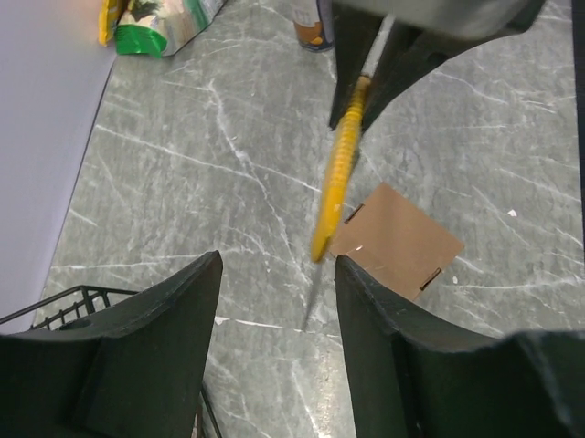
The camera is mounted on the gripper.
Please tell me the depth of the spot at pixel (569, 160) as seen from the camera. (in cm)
42.7 cm.
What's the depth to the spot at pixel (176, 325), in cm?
9.7 cm.
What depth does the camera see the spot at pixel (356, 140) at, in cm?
17.3 cm.
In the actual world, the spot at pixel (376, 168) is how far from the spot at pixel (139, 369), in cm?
43.7 cm.
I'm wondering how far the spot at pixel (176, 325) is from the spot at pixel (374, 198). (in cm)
33.2 cm.
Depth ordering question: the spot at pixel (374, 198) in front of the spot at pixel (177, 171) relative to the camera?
Yes.
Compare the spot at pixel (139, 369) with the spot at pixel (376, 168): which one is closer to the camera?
The spot at pixel (139, 369).
